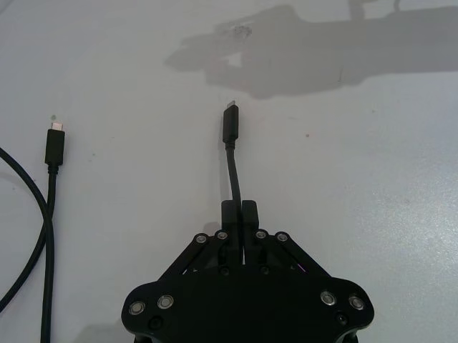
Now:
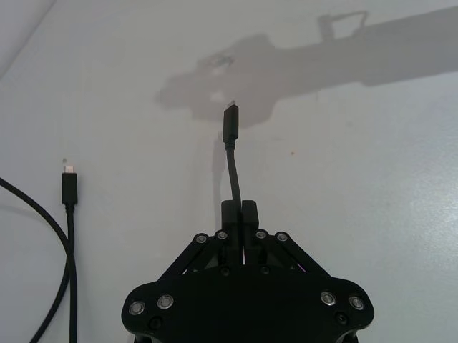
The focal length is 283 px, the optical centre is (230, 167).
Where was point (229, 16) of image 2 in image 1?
out of view
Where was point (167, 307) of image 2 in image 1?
on the gripper
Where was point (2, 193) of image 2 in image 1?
out of view
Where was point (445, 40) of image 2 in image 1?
out of view
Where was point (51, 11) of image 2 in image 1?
out of view
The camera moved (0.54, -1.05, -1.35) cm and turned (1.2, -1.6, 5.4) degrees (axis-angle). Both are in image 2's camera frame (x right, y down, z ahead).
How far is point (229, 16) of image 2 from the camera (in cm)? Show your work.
In image 1: out of view, so can't triangulate
Estimated depth ≈ 34.5 cm
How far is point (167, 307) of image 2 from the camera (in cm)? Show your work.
In image 1: it moves with the camera, so can't triangulate
Estimated depth ≈ 10.1 cm
